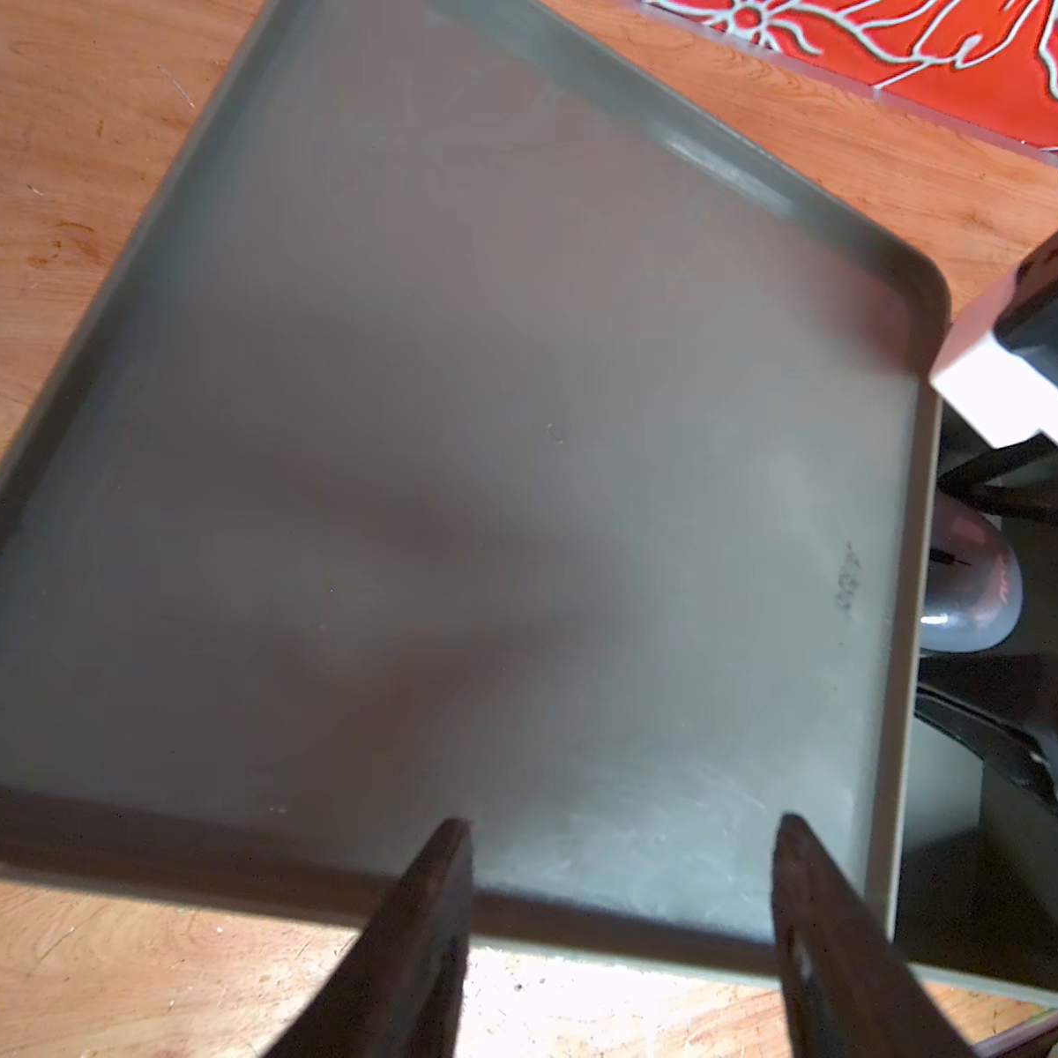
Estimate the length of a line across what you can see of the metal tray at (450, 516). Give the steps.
Physical span ≈ 20.4 cm
Edges: (33, 411), (926, 522)
Span in the image = √((926 - 33)² + (522 - 411)²) = 900 px
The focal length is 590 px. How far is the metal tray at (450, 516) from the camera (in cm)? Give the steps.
Distance from the camera = focal length · physical span / span in the image = 590 · 20.4 / 900 = 13.4 cm
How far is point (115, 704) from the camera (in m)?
0.10
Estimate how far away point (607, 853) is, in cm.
13.0
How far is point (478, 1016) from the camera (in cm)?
29.5
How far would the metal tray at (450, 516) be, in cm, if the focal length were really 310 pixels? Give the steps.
Distance from the camera = focal length · physical span / span in the image = 310 · 20.4 / 900 = 7.0 cm
